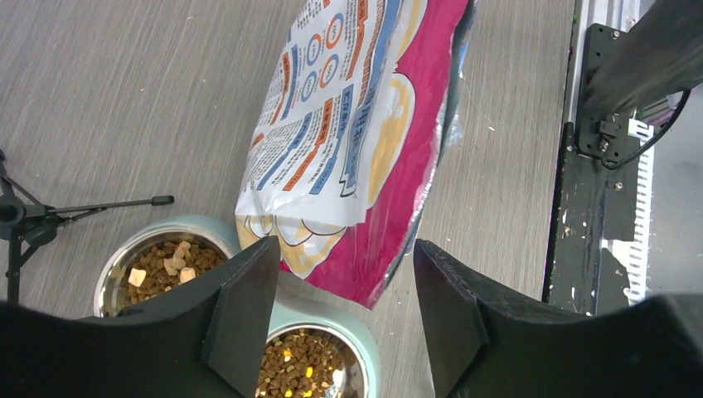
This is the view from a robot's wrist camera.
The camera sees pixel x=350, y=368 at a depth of 0.36m.
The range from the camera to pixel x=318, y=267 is 0.16m.
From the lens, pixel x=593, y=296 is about 0.44m away.
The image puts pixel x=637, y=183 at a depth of 0.48m.
